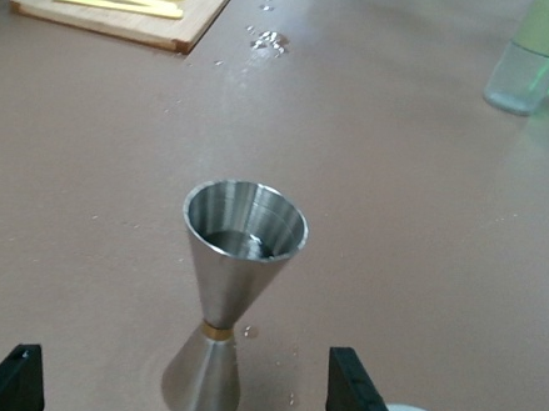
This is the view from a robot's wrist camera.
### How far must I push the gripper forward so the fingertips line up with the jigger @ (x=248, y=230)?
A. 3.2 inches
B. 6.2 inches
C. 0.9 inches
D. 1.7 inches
D

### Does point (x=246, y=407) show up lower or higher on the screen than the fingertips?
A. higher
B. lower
B

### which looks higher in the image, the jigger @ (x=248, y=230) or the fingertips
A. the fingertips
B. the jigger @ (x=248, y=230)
B

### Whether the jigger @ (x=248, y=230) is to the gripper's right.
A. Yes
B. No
A

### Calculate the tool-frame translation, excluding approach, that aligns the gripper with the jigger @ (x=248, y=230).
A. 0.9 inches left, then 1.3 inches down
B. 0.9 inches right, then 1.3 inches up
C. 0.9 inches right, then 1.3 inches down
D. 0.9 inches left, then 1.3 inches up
B

